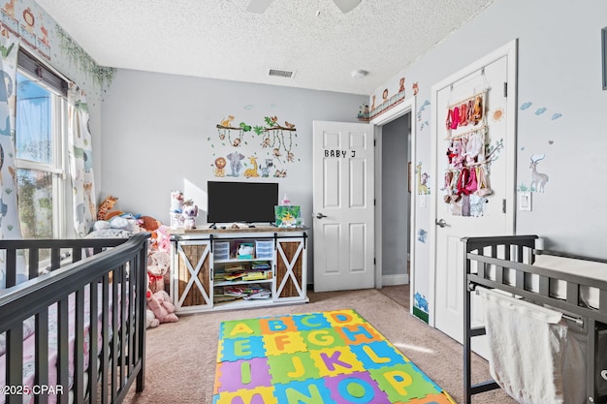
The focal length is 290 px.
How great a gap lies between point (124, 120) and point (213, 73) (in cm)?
105

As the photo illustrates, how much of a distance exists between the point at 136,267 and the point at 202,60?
209 cm

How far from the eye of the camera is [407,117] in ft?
12.6

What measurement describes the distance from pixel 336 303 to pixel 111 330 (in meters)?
2.10

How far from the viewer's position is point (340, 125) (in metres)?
3.40

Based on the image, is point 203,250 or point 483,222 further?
point 203,250

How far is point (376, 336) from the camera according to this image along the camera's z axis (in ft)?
7.42

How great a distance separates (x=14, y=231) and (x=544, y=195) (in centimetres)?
295

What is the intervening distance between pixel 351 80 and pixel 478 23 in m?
1.40

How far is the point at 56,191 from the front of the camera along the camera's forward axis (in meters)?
2.35

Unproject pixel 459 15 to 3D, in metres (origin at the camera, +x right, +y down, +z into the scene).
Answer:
(1.10, -1.31, 2.06)

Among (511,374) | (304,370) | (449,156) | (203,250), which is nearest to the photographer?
(511,374)

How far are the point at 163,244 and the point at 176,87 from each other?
65.9 inches

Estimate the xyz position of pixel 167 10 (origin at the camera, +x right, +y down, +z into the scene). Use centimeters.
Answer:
(-94, -132, 202)

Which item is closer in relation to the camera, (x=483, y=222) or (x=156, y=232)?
(x=483, y=222)

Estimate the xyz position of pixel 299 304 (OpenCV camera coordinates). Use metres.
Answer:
(-0.05, 1.05, 2.99)

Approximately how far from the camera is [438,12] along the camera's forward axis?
2022 mm

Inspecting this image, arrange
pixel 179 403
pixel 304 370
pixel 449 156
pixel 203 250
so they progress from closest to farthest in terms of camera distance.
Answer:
pixel 179 403 < pixel 304 370 < pixel 449 156 < pixel 203 250

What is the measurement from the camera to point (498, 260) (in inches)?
52.8

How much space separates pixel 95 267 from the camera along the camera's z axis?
3.32 feet

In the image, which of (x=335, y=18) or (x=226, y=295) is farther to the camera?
(x=226, y=295)

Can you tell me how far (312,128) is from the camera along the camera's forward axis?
344 centimetres

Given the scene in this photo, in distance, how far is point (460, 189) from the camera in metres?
2.18
